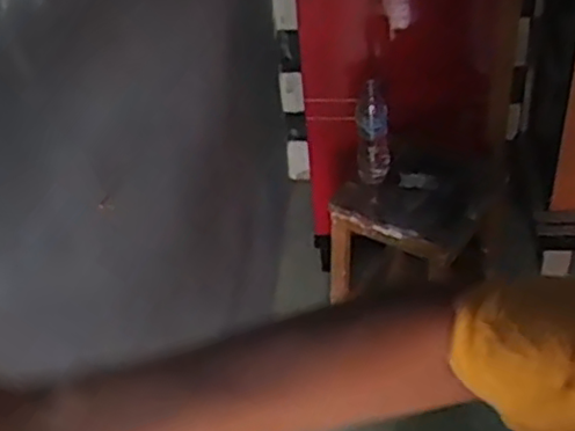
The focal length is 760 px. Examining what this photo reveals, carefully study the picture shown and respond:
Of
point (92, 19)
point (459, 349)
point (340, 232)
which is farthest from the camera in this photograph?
point (340, 232)

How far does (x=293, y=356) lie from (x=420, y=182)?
3.636 feet

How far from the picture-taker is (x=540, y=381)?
13.54 inches

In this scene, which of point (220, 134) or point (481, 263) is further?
point (481, 263)

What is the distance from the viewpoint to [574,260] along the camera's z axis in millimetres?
1932

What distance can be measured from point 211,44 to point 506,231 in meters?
0.814

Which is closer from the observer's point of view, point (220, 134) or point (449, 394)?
point (449, 394)

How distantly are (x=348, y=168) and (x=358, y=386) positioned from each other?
1473 millimetres

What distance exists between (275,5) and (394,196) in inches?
34.89

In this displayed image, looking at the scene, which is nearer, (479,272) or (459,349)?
(459,349)

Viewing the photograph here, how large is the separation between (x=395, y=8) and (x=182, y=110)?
2.251ft

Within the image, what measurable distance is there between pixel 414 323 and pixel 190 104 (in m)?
1.082

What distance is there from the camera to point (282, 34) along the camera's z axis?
217.9 cm

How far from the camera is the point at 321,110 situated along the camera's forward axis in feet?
5.845

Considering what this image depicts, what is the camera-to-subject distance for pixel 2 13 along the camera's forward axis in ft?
2.095

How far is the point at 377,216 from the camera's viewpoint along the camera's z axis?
4.844 ft

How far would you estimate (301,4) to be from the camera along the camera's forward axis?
5.589 feet

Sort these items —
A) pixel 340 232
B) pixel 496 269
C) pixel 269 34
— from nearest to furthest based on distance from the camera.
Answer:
pixel 340 232
pixel 496 269
pixel 269 34

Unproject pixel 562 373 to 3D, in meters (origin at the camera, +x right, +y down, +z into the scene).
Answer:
(0.122, 0.070, 0.333)

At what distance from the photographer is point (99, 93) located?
895 millimetres

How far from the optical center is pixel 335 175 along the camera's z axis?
6.252 ft

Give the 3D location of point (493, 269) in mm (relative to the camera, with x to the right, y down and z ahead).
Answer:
(497, 130, 1818)

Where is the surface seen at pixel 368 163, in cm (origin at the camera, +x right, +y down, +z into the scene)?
(17.1, -10.9, 160.4)
